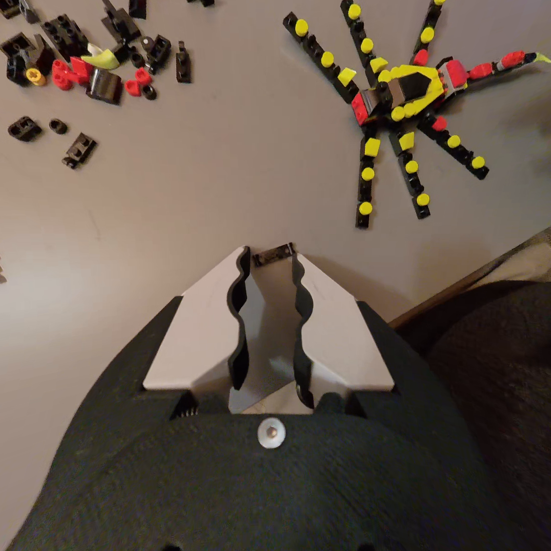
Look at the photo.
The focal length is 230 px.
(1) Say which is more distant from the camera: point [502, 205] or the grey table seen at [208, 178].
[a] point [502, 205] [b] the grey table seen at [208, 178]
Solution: a
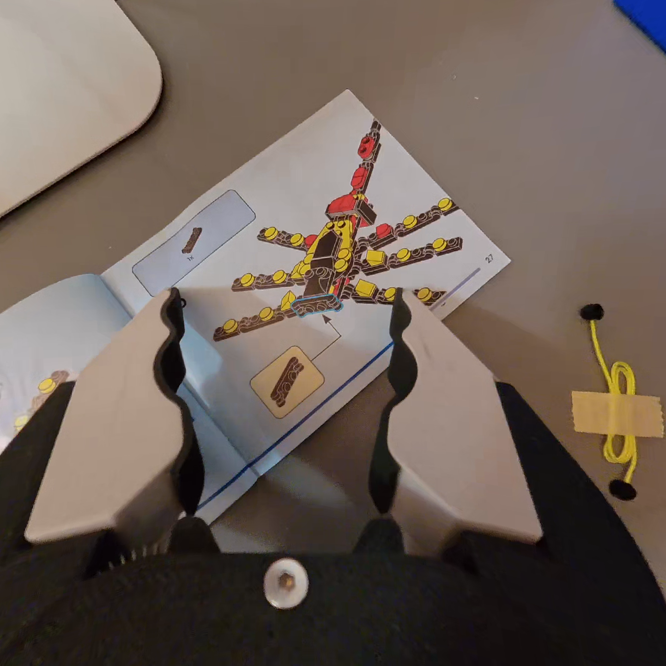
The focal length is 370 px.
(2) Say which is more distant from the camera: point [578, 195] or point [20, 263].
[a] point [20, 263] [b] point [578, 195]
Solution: b
